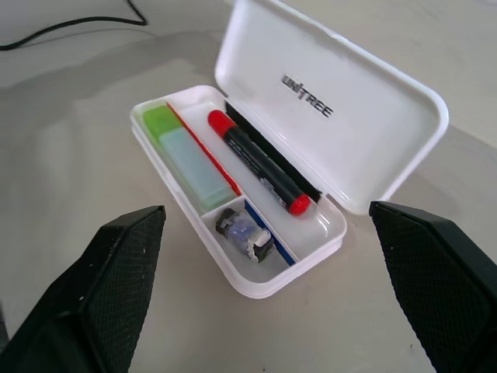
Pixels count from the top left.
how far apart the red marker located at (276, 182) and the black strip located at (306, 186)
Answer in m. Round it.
0.02 metres
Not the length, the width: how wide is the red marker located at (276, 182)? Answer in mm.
16 millimetres
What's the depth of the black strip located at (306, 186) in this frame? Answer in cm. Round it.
22 centimetres
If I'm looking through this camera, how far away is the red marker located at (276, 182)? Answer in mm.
225 millimetres
